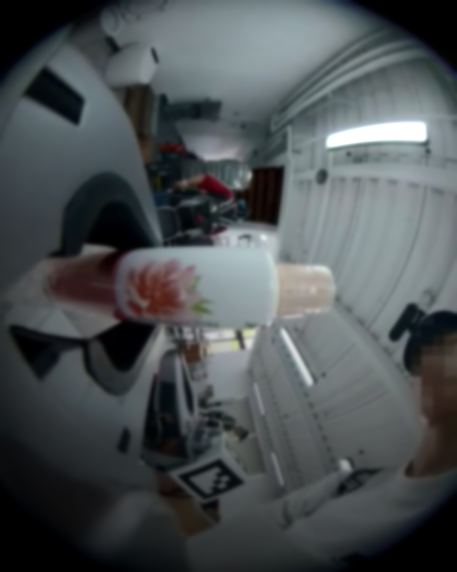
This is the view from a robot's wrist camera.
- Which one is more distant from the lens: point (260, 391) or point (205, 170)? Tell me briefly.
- I'd go with point (260, 391).
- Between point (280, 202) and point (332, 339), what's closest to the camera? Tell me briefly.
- Point (332, 339) is closer to the camera.
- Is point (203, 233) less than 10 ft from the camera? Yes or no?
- Yes.
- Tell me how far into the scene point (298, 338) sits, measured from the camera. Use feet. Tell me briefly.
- It's 8.6 ft away.
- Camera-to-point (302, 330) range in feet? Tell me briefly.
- It's about 8.3 ft away.
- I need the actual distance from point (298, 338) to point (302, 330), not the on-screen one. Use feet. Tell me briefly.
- I get 0.8 ft.
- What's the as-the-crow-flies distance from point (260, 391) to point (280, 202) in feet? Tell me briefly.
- They're about 19.1 ft apart.
